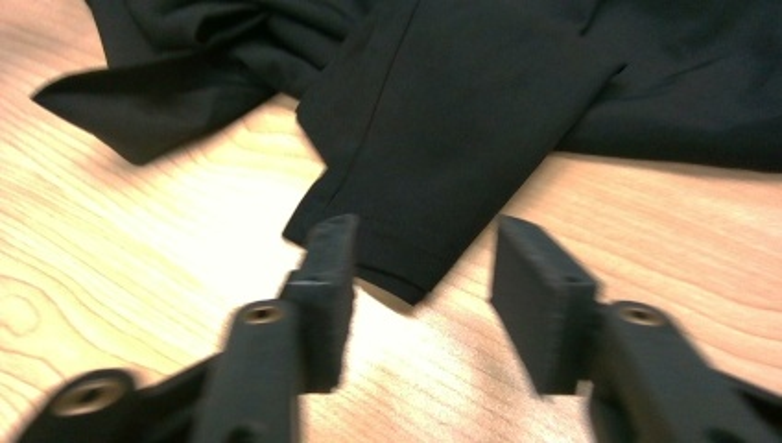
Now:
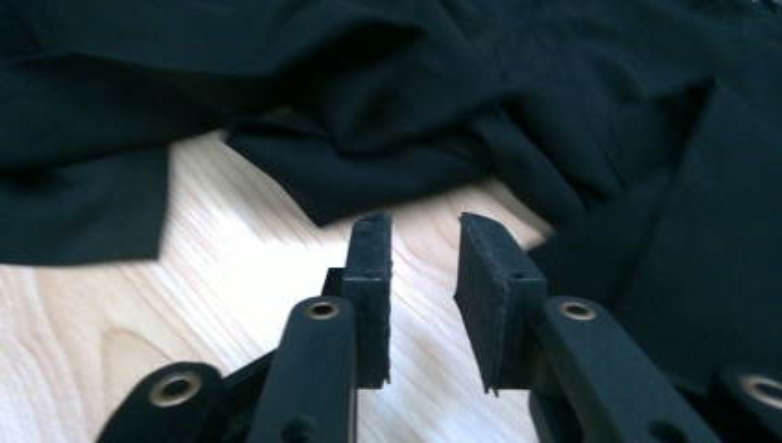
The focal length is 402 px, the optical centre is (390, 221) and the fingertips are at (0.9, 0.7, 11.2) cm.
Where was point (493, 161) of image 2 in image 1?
[266, 77]
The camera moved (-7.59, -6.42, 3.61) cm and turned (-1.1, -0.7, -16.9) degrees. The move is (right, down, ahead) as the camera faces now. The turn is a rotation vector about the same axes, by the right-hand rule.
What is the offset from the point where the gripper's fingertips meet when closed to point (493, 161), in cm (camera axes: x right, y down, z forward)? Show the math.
Same point in image 1: (266, 77)
Lens distortion: small
Corrected for the turn = (266, 77) rotated by (1.1, 0.7, 16.9) degrees = (319, 39)
Shift in x = 319 - 493 = -174 px
Pixels from centre = 319 - 390 = -71 px
Depth = (focal length × move right - pixels from centre × move ahead) / shift = (402 × (-7.59) - (-71) × 3.61) / (-174) = (-3051.18 - (-256.31)) / (-174) = -2794.87 / (-174) = 16.1 cm
Right of the camera = (x - centre x) × depth / focal length = (493 - 390) × 16.1 / 402 = 4.1 cm
Down from the camera = (y - centre y) × depth / focal length = (161 - 221) × 16.1 / 402 = -2.4 cm
From the fingertips = (right, down, depth) - fingertips = (4.1, -2.4, 16.1) - (0.9, 0.7, 11.2) = (3.2, -3.1, 4.9) cm
Is that point where the fingertips would close? no
